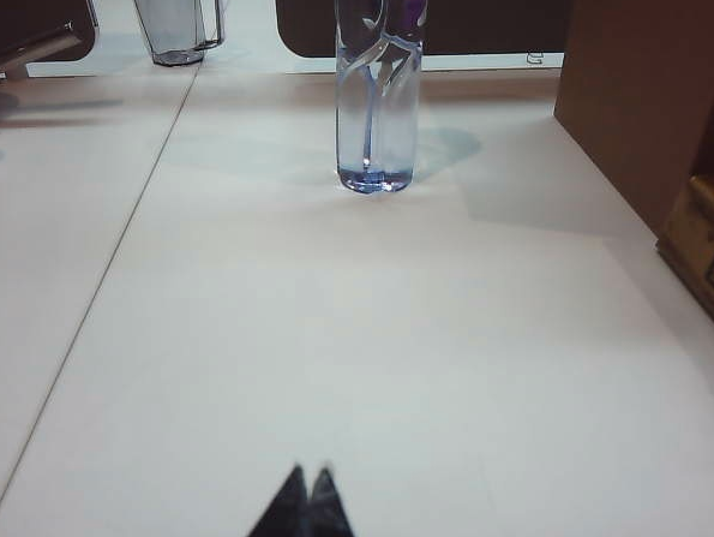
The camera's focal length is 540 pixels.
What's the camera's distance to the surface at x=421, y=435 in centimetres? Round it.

25

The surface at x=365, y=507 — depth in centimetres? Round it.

22

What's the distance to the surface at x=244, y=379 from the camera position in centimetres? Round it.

28

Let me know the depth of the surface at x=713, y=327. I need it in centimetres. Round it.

31

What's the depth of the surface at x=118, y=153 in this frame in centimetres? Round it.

49

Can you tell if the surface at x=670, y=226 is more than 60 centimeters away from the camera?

no

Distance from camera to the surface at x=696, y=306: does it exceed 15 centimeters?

yes

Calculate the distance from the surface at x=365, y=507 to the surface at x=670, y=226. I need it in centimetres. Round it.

27

